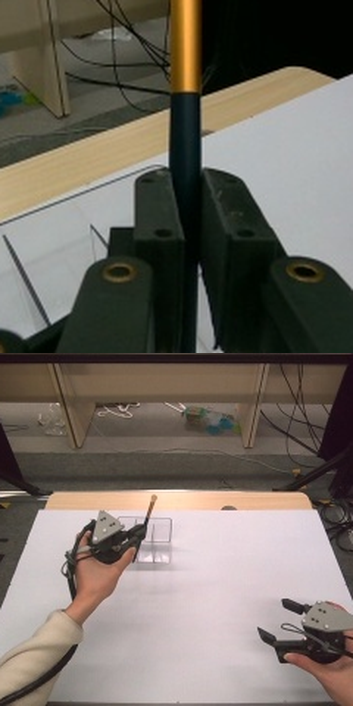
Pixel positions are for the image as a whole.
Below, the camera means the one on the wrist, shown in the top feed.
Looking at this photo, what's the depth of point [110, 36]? Approximately 252 cm.
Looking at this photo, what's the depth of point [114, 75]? Approximately 216 cm.
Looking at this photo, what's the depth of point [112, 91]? Approximately 204 cm.
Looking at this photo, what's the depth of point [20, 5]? Approximately 147 cm.
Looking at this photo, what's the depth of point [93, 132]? Approximately 174 cm.
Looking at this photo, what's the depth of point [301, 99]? Approximately 50 cm.
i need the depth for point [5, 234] Approximately 18 cm.
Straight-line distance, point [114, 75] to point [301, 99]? Approximately 177 cm.
